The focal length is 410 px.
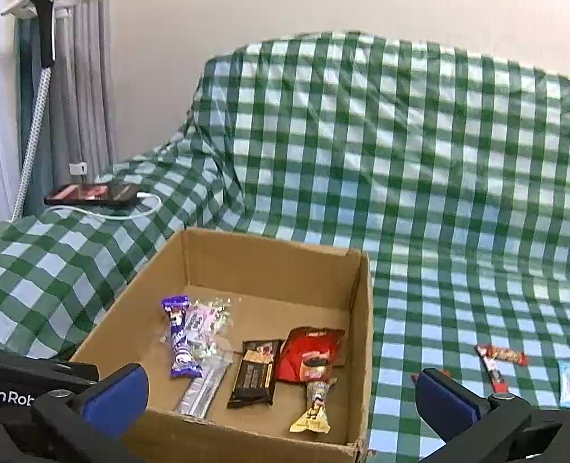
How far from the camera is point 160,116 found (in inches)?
44.95

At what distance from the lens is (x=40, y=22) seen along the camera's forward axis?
71.8 cm

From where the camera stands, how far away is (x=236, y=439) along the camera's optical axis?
0.970 ft

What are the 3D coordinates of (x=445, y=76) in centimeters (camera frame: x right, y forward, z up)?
(32.0, 74.9, 31.8)

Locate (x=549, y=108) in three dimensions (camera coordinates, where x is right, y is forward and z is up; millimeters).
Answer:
(541, 701, 267)

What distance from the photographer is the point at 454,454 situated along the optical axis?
0.204 ft

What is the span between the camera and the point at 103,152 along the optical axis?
1.146 m

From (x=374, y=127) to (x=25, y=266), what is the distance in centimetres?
66.6

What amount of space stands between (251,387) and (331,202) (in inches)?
19.40

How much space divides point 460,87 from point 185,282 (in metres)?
0.638

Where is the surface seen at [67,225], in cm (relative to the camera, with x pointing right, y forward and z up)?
(-30.6, 52.8, 1.5)

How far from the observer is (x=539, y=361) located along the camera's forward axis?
0.540 metres

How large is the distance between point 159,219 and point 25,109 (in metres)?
0.609

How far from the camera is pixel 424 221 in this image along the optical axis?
81.2 cm

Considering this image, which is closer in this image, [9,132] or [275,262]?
[275,262]

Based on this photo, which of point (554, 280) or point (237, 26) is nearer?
point (554, 280)

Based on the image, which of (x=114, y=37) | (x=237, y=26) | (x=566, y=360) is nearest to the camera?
(x=566, y=360)

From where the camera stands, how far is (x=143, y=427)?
31.1 centimetres

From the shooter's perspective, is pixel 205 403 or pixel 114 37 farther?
pixel 114 37

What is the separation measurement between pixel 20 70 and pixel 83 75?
18.7 cm

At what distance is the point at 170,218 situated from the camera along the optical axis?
68.1 cm

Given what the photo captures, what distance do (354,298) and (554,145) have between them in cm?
54.8

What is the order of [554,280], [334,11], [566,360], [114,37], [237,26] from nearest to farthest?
[566,360]
[554,280]
[334,11]
[237,26]
[114,37]
